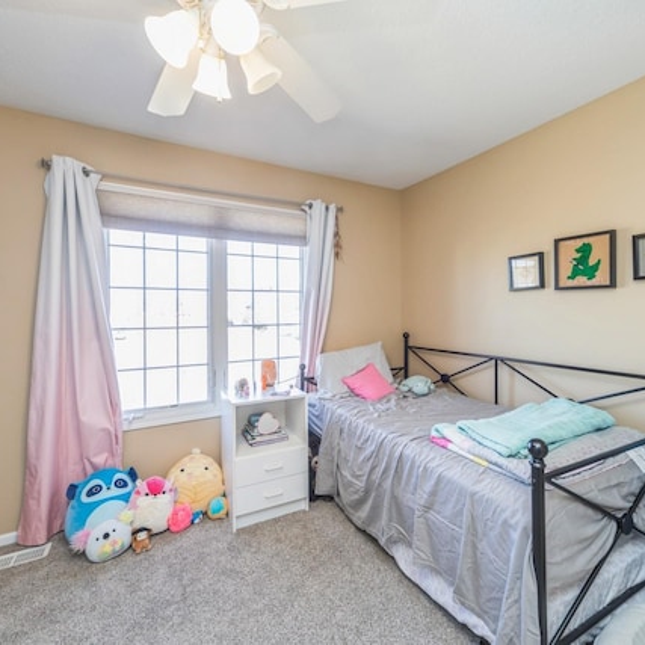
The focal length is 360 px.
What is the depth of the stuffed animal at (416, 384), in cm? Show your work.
Endpoints: (398, 386), (435, 386)
Real size ≈ 28.7 cm
Size in pixels = 435 − 398 = 37 px
Depth = focal length × real size ÷ size in pixels = 360 × 28.7 ÷ 37 = 279.2 cm
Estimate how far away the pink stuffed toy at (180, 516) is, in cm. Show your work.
Endpoints: (178, 503), (178, 532)
Real size ≈ 17.9 cm
Size in pixels = 532 − 503 = 29 px
Depth = focal length × real size ÷ size in pixels = 360 × 17.9 ÷ 29 = 222.2 cm
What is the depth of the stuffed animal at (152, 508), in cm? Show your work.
Endpoints: (152, 476), (152, 534)
Real size ≈ 34.4 cm
Size in pixels = 534 − 476 = 58 px
Depth = focal length × real size ÷ size in pixels = 360 × 34.4 ÷ 58 = 213.5 cm
